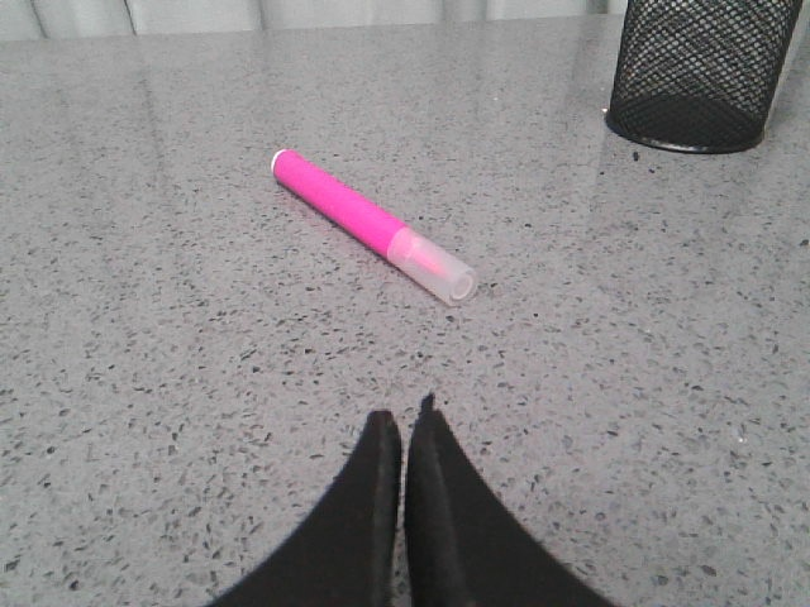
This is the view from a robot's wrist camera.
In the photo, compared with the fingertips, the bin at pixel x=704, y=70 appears higher.
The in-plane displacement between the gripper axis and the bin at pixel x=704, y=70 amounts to 148 mm to the right and 59 mm up.
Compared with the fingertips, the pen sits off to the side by 13 mm to the left.
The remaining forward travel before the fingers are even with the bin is 221 mm.
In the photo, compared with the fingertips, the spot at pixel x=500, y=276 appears higher.
